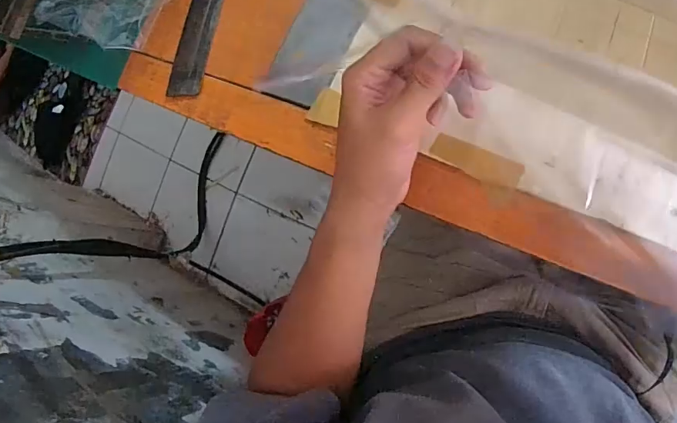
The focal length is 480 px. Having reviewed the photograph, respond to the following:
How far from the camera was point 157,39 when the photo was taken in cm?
52.1

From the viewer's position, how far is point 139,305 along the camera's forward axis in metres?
1.019

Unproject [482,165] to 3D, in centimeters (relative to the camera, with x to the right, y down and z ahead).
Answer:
(11.8, -3.9, 37.9)

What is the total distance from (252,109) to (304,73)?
6.4 centimetres

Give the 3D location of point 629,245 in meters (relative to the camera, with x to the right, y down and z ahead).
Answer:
(0.235, 0.031, 0.334)

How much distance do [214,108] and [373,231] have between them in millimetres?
241

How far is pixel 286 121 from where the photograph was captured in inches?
17.64

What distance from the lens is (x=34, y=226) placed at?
99.9 cm

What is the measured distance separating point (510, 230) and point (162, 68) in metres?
0.421

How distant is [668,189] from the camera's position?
1.050ft

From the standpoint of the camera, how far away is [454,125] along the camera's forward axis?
38.4 centimetres

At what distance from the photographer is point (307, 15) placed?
45.4cm

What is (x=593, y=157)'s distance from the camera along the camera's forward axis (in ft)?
1.128

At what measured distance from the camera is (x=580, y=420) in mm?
275

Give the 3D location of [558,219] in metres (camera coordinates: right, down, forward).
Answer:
(0.179, 0.007, 0.358)
